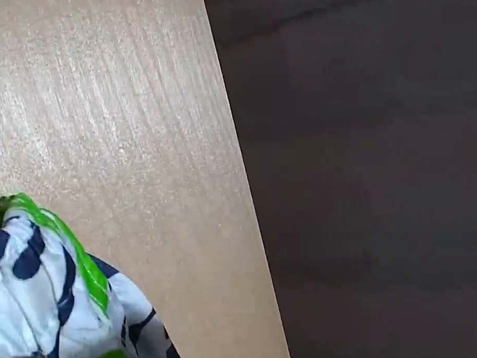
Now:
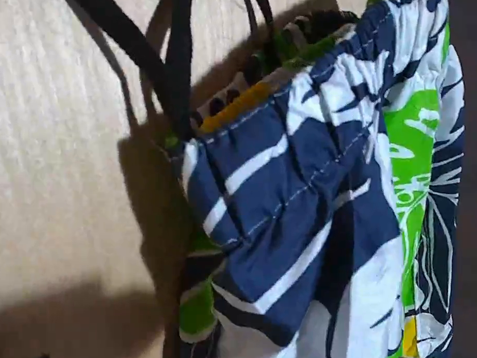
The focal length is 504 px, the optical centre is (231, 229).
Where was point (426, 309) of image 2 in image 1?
out of view
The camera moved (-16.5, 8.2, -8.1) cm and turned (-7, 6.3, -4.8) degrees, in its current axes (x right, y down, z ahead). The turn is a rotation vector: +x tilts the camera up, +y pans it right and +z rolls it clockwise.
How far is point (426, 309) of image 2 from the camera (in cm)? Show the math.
Same point in image 1: out of view, so can't triangulate
Depth by eye ≈ 33.2 cm
